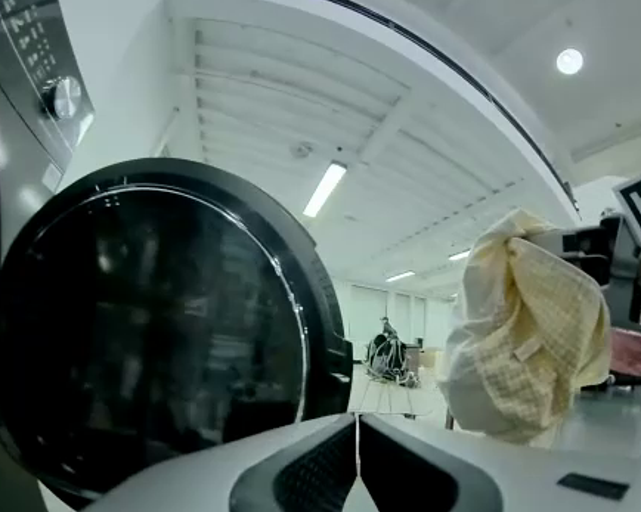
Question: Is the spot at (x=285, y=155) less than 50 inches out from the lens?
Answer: Nope.

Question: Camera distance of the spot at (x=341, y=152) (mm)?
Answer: Depth: 2754 millimetres.

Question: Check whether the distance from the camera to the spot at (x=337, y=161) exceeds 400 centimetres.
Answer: Nope.

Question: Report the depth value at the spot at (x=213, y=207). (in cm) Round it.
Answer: The spot at (x=213, y=207) sits about 24 centimetres away.

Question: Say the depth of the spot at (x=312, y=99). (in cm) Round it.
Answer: Somewhere near 212 centimetres.

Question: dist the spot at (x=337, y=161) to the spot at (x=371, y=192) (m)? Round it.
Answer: My estimate is 1.11 metres.

